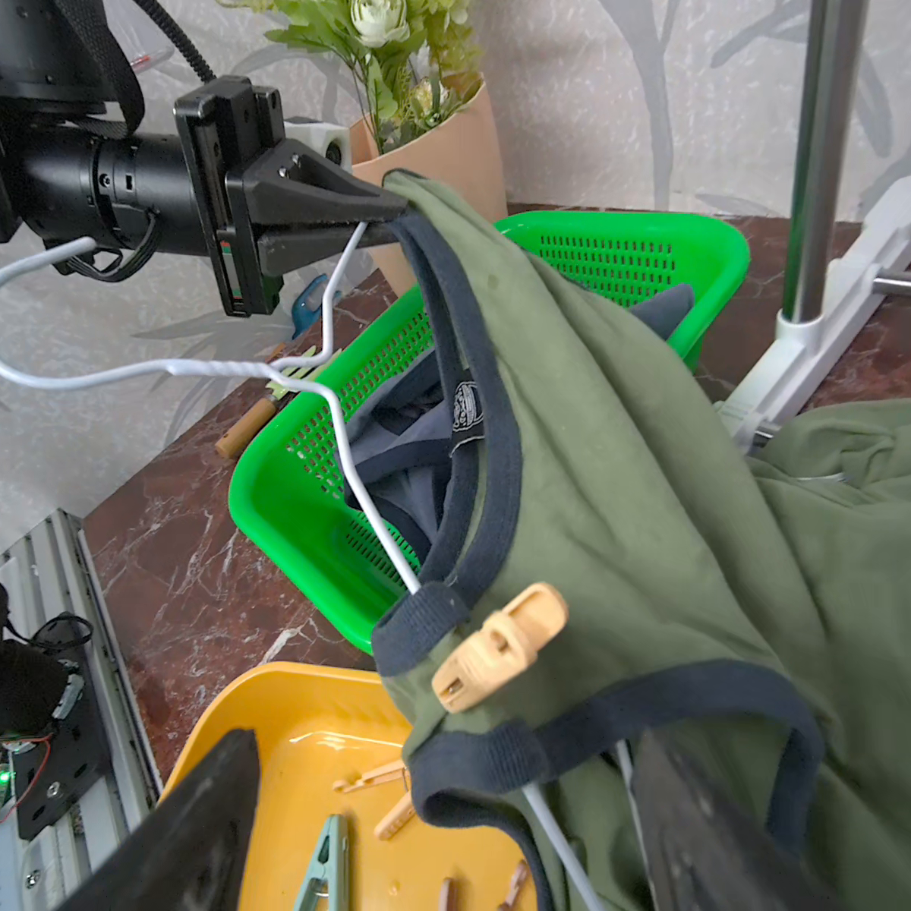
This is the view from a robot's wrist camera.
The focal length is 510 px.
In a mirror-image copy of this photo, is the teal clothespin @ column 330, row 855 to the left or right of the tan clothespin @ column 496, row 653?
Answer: Right
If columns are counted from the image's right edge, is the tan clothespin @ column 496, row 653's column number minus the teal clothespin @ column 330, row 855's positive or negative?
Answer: Negative
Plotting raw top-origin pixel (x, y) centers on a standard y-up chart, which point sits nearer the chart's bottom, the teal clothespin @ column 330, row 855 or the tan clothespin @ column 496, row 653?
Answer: The tan clothespin
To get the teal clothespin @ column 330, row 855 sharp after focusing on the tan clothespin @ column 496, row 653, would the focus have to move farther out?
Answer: Yes
